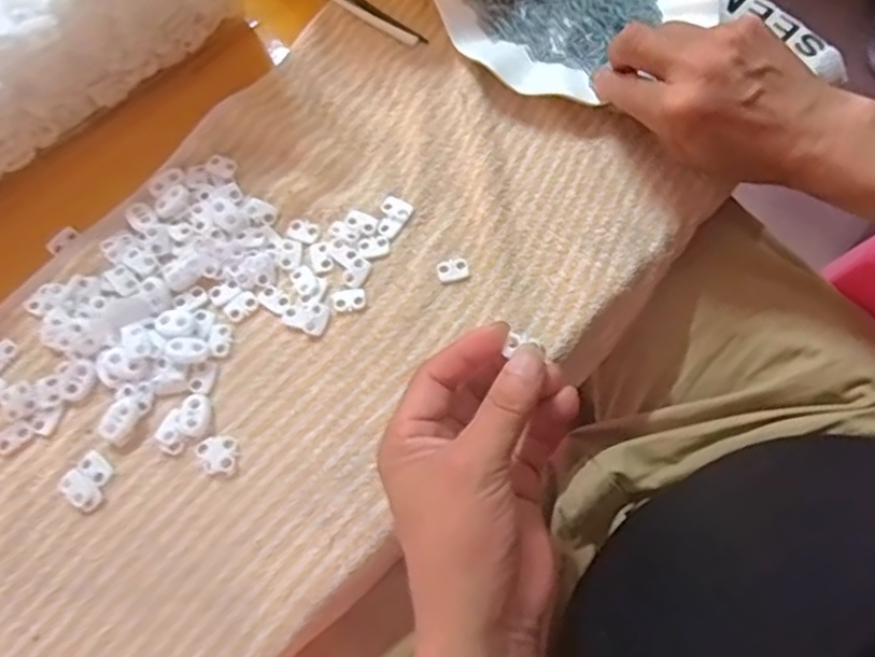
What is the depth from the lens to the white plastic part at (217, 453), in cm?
35.9
